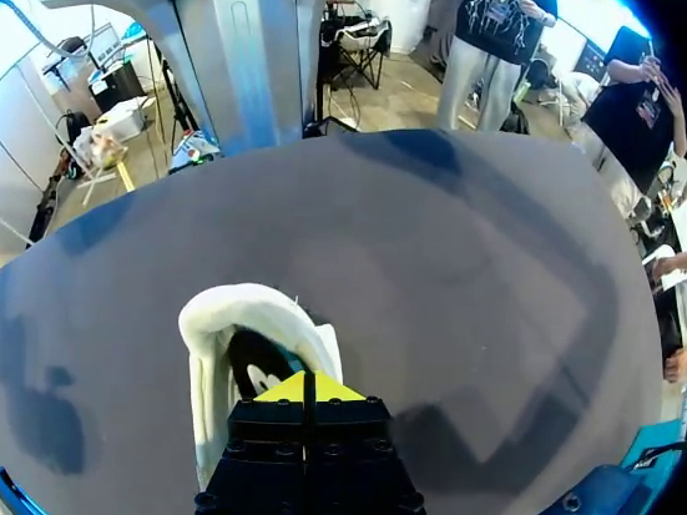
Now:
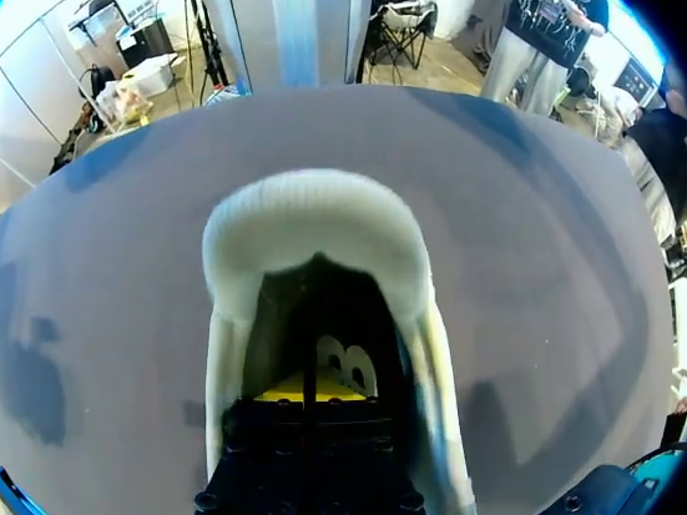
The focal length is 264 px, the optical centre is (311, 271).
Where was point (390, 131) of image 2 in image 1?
[328, 185]
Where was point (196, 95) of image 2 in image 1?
[167, 140]
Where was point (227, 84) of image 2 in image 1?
[196, 128]
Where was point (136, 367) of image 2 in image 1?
[145, 397]
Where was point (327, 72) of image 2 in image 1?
[284, 117]
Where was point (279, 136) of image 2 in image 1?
[237, 202]
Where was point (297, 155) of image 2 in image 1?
[252, 219]
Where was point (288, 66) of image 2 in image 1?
[247, 115]
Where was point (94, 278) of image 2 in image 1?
[101, 330]
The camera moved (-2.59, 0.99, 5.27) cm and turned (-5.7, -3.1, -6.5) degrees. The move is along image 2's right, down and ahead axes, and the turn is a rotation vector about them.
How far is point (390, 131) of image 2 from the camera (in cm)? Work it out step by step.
Match in image 1: (328, 185)
Lens distortion: too large to triangulate
Depth ≈ 19.9 cm
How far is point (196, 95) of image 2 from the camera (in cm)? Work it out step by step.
Match in image 1: (167, 140)
Lens distortion: too large to triangulate
Depth ≈ 138.7 cm
